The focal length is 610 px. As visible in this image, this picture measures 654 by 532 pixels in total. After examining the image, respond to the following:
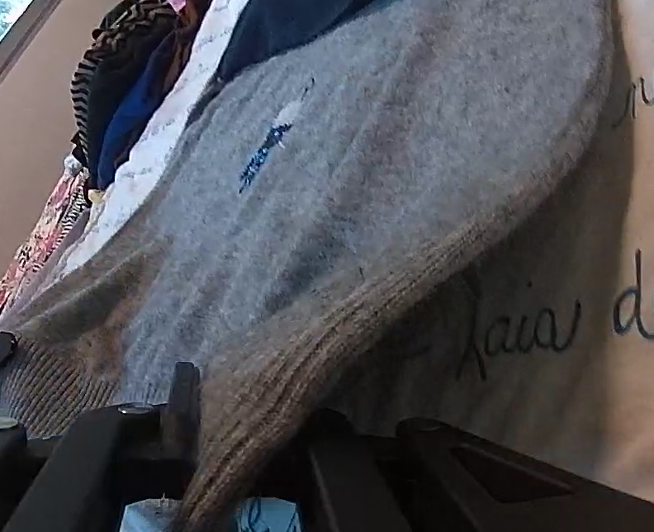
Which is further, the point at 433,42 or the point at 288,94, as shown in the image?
the point at 288,94

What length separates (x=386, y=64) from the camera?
30.2 cm

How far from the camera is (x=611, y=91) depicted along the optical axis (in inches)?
6.56

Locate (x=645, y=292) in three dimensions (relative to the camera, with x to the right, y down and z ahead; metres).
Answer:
(0.073, 0.007, 0.128)

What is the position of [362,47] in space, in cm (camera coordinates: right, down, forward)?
(2.4, -12.4, 34.1)

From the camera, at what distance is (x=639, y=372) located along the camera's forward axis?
12.1 cm

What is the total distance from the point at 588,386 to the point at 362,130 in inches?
6.55

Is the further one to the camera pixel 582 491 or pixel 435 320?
pixel 435 320

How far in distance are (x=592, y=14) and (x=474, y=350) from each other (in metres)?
0.12

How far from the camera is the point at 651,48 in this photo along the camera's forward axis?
0.524 feet

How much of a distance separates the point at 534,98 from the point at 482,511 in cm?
16.0

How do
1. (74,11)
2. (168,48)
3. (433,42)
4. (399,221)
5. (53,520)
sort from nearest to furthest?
(53,520)
(399,221)
(433,42)
(168,48)
(74,11)

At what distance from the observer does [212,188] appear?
0.42 meters

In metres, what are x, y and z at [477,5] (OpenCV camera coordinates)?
(0.071, -0.113, 0.253)

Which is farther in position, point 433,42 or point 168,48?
point 168,48

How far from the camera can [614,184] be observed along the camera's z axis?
150mm

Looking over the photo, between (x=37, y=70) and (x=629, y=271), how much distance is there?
2.56m

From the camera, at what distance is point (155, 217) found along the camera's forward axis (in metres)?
0.49

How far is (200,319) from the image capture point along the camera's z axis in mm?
307

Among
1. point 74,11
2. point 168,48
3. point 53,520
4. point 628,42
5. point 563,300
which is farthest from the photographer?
point 74,11

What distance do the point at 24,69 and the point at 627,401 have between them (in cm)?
257.3

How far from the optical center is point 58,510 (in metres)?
0.06

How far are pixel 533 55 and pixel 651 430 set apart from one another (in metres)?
0.14
